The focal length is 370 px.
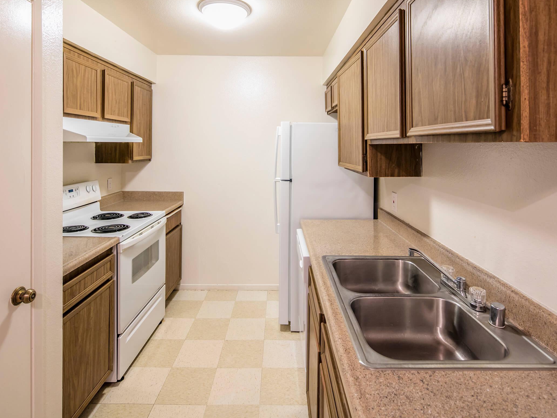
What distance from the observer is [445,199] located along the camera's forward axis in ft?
5.52

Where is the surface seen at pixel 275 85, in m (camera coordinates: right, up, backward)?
(-0.03, 1.23, -3.65)

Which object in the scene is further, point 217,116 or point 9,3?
point 217,116

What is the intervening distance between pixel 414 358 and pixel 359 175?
69.1 inches

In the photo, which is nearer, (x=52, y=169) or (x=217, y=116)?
(x=52, y=169)

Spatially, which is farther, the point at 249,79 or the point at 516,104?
the point at 249,79

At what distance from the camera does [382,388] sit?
0.80m

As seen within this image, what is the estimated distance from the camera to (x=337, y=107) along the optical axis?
310 centimetres

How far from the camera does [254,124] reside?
3685 mm

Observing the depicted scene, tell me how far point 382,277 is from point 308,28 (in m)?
2.04

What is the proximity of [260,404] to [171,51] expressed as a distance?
10.2 feet

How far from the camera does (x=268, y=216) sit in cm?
376

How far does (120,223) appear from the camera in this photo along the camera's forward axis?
2.53 metres

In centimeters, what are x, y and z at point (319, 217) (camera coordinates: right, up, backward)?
(32, -7, -281)

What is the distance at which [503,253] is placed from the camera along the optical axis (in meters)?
1.21

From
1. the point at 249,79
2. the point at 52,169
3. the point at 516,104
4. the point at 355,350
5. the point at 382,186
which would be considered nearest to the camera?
the point at 516,104

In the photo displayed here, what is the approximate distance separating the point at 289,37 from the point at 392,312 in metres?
2.51

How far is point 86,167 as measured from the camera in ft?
9.83

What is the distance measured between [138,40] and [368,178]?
2.28 metres

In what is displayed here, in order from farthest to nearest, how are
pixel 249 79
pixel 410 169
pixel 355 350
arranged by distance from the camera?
pixel 249 79, pixel 410 169, pixel 355 350

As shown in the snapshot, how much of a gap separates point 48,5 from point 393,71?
1.32 metres

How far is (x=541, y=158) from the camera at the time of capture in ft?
3.35

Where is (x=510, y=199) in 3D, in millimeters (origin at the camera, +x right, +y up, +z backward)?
(749, 32, -1175)
